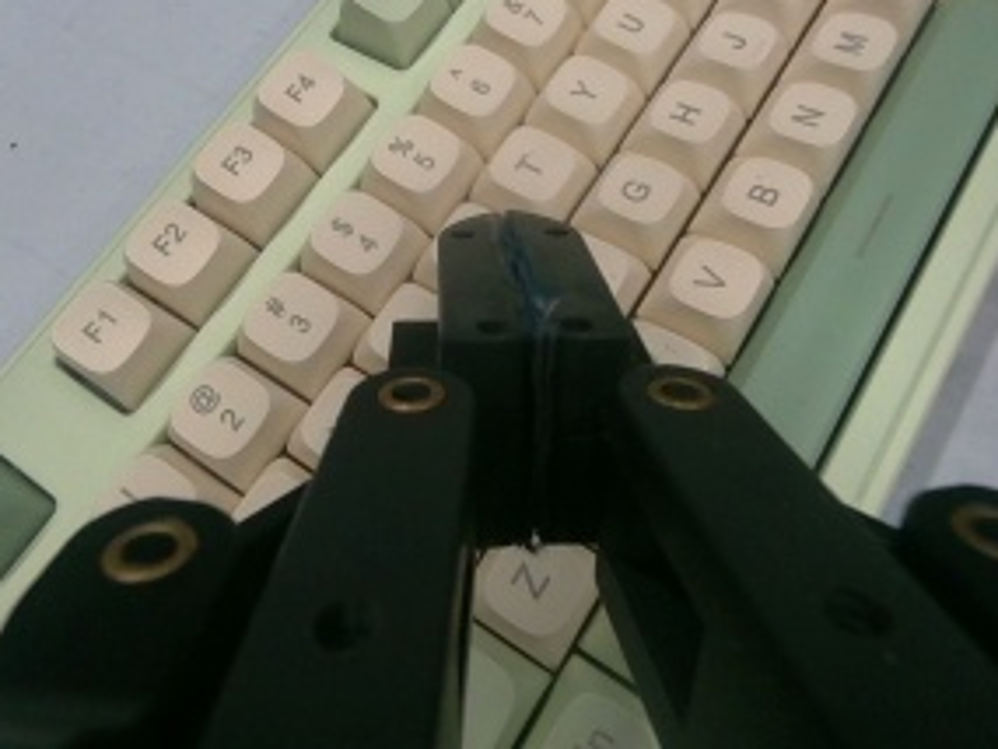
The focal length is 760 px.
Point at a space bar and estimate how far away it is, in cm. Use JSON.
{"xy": [814, 341], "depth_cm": 12.1}
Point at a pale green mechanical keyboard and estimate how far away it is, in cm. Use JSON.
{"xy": [765, 89], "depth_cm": 14.4}
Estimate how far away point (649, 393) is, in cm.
7.8
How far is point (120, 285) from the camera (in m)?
0.133
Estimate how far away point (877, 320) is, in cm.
12.0
